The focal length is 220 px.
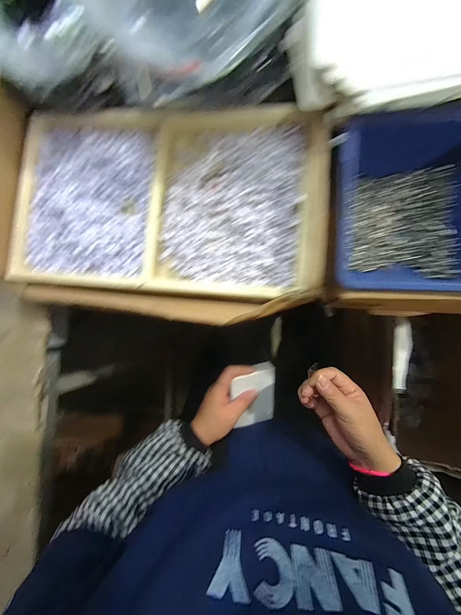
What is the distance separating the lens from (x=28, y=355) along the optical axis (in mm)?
272

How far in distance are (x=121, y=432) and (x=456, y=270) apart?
1005mm

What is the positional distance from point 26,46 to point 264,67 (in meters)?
0.194

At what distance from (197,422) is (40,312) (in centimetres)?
25.0

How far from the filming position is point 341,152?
0.625ft

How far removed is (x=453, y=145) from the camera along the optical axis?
0.204 metres

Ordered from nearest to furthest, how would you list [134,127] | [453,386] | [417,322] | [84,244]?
1. [84,244]
2. [134,127]
3. [453,386]
4. [417,322]

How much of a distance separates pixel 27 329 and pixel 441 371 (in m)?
1.058

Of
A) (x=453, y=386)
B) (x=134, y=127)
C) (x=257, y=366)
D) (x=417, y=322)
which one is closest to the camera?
(x=134, y=127)

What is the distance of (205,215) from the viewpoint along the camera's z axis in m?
0.247

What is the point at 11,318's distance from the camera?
10.75 inches

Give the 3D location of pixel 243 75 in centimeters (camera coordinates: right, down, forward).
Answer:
(1.1, -20.9, 20.9)

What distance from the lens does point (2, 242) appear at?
24.4 centimetres

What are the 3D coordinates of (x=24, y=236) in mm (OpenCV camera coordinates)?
(-235, -80, 248)

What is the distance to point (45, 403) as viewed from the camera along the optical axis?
26.8 cm

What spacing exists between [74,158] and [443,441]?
1.157 meters

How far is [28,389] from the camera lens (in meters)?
0.264

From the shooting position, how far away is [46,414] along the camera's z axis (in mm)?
268

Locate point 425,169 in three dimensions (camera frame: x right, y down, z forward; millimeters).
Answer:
(179, -126, 218)

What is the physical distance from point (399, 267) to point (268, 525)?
0.852 feet

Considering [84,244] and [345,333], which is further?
[345,333]

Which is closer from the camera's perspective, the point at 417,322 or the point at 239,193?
the point at 239,193

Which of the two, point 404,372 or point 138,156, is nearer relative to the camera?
point 138,156
